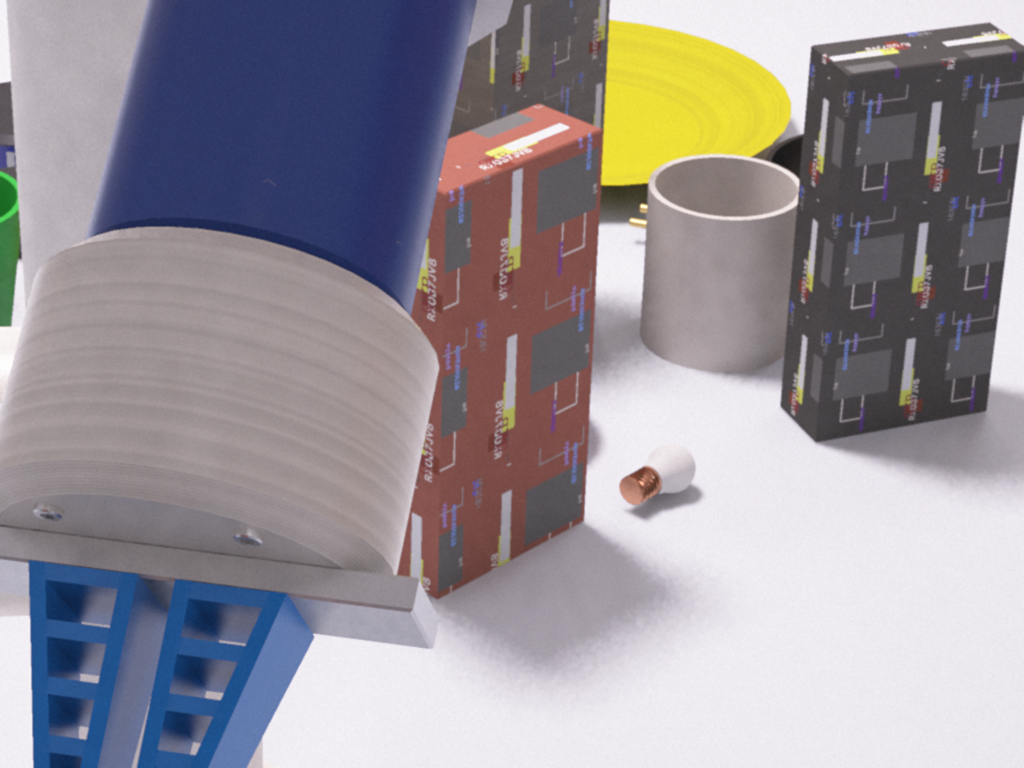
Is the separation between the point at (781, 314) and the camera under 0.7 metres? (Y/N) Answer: N
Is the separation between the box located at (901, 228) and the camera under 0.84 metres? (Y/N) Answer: N
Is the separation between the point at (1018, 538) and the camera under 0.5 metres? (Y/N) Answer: N
